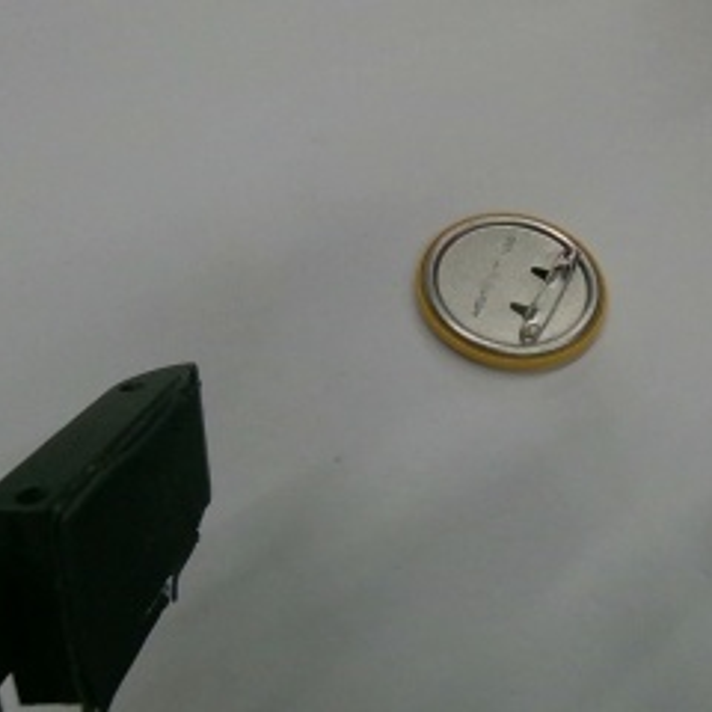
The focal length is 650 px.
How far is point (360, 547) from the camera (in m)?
0.121
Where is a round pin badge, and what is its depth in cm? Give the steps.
Location: (511, 283)
Edges: (420, 273), (603, 310)
Size in pixels = √((603 − 420)² + (310 − 273)²) = 187 px
True size ≈ 4.3 cm
Distance from the camera = focal length × true size / size in pixels = 650 × 4.3 / 187 = 14.9 cm
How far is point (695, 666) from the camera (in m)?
0.112
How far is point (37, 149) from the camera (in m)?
0.176
